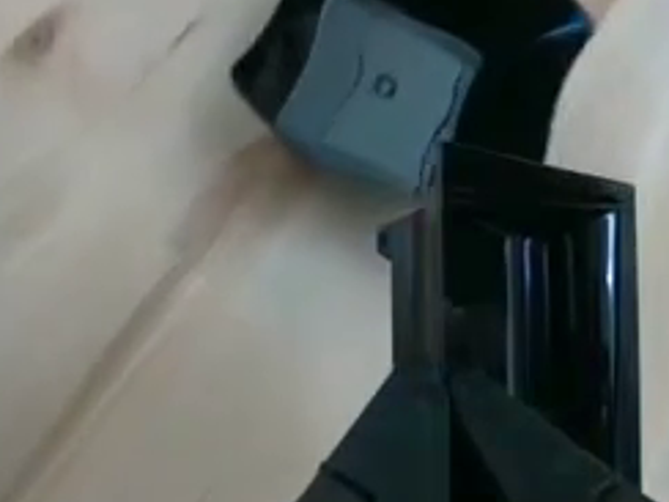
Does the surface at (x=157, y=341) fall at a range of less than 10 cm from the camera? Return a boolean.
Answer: False
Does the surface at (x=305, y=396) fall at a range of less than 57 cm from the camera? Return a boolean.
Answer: True
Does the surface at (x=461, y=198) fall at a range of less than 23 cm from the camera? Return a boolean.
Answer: True
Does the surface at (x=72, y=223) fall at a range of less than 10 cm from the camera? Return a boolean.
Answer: False
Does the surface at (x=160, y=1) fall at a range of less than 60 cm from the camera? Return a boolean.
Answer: True
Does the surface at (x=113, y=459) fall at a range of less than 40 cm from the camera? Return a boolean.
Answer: True
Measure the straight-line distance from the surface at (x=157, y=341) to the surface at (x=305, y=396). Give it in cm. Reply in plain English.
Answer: Measured in 3D, the distance from the surface at (x=157, y=341) to the surface at (x=305, y=396) is 4.4 cm.
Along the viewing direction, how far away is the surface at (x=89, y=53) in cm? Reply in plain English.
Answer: The surface at (x=89, y=53) sits 25.1 cm from the camera.
